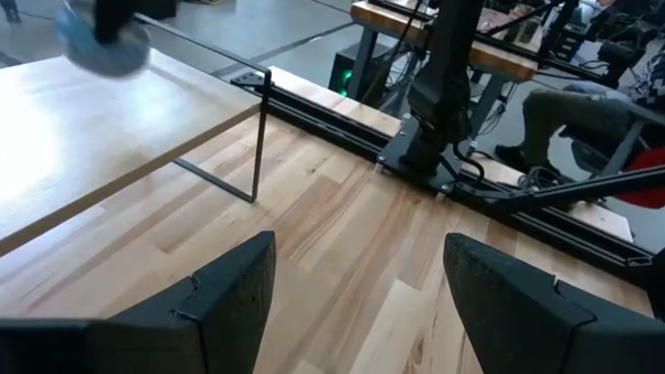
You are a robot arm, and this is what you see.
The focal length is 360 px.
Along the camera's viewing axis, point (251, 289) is 8.2 cm out.
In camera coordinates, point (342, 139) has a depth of 61.6 cm.
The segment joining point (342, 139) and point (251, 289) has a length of 54.6 cm.
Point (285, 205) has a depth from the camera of 48.0 cm.
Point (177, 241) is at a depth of 40.0 cm.
